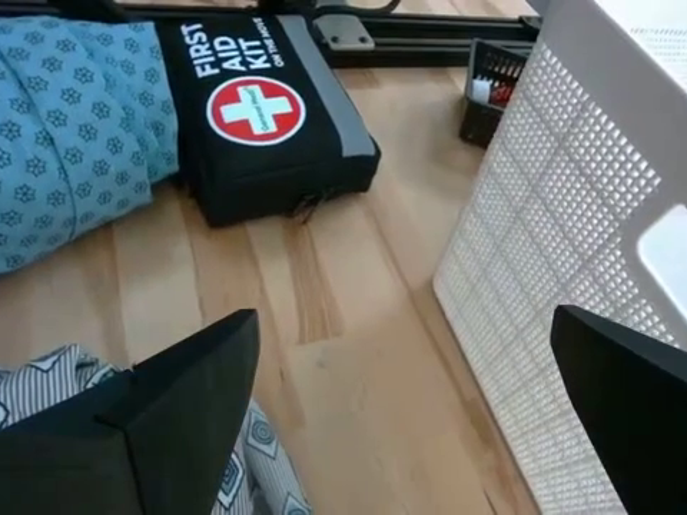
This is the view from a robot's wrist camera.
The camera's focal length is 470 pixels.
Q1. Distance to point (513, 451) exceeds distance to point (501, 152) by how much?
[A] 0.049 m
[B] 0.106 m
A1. A

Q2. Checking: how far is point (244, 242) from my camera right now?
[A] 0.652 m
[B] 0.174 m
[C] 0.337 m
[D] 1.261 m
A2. C

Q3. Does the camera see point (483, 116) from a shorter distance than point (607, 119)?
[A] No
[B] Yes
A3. A

